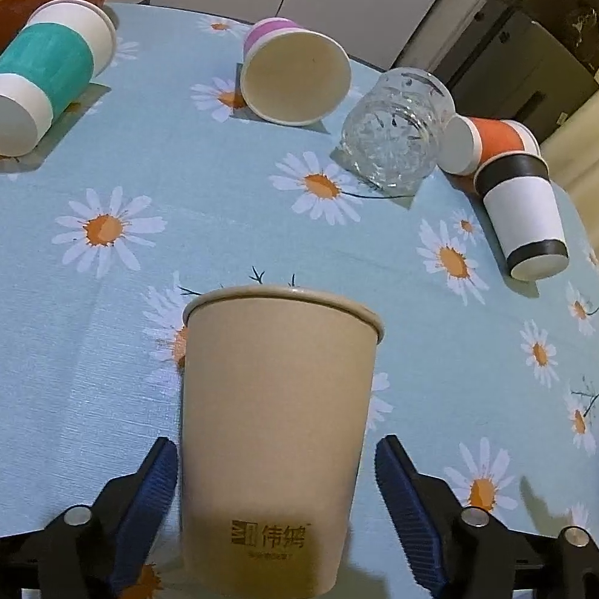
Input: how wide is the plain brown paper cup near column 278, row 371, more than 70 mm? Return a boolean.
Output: false
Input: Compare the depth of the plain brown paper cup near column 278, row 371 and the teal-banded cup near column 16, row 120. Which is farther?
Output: The teal-banded cup is the farther one.
